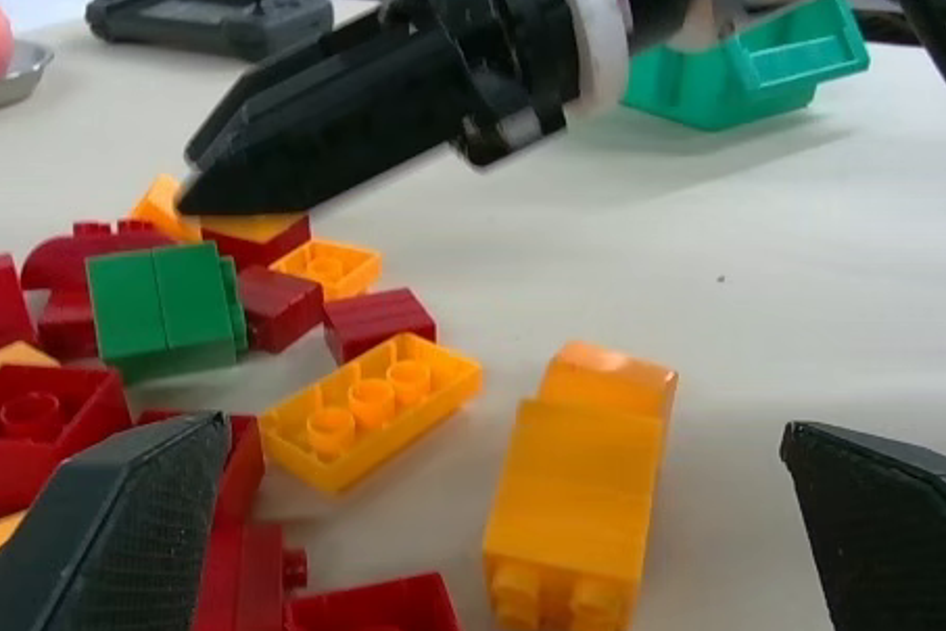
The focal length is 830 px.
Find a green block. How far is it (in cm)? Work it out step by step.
Position in the image: (126, 301)
Edge pixels: (95, 315), (159, 306)
Span in the image = sqrt((159 - 95)**2 + (315 - 306)**2) = 65 px
Actual span ~ 1.9 cm
Distance from the camera = focal length * actual span / span in the image = 830 * 1.9 / 65 = 24.3 cm
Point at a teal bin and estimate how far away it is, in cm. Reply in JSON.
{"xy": [763, 76], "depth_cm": 45.7}
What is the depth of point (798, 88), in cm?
46.4
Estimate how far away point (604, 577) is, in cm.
17.0
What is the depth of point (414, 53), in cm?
18.1
